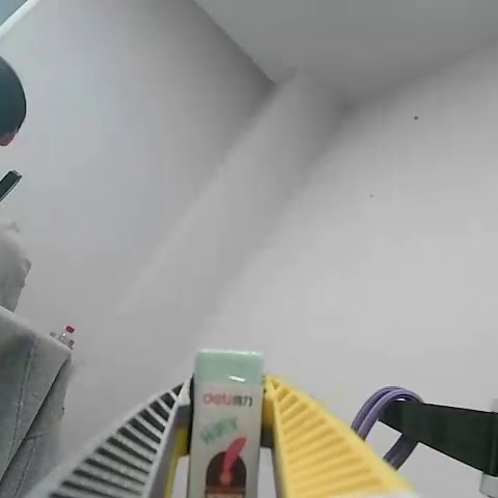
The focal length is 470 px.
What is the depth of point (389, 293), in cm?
113.3
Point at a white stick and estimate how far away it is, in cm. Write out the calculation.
Pixel: (226, 416)
Opposite edges: (191, 422), (260, 426)
Span in pixels = √((260 − 191)² + (426 − 422)²) = 69 px
Actual span ≈ 2.0 cm
Depth = focal length × actual span / span in pixels = 470 × 2.0 / 69 = 13.6 cm
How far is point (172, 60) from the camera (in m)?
2.115
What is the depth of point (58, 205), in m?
1.858
